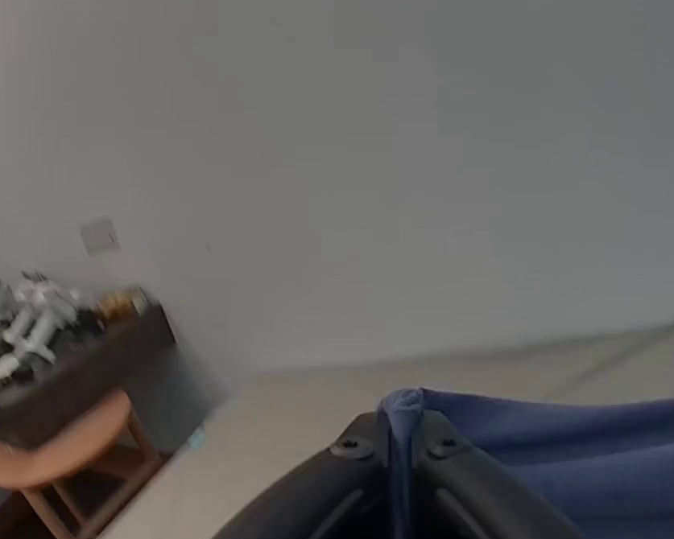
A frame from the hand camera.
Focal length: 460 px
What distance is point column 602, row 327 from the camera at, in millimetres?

926 mm

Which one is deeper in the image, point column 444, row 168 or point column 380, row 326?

point column 380, row 326

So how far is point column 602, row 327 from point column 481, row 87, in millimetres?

610 mm

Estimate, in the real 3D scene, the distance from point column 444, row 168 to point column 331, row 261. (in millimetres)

366 mm

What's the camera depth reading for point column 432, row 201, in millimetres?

980 mm

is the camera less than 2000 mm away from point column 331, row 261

yes

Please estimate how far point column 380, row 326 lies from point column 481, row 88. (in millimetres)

620 mm

